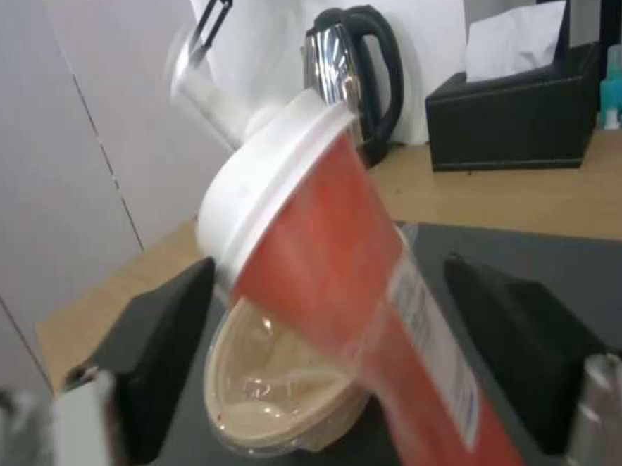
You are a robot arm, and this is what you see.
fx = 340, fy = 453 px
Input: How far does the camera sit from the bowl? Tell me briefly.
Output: It's roughly 9.0 inches from the lens.
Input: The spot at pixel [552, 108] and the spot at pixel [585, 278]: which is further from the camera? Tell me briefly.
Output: The farther one is the spot at pixel [552, 108].
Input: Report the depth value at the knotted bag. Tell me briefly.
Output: There isn't a knotted bag in this view.
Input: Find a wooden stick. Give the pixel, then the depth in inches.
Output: I can't answer that: there isn't a wooden stick in the photo.
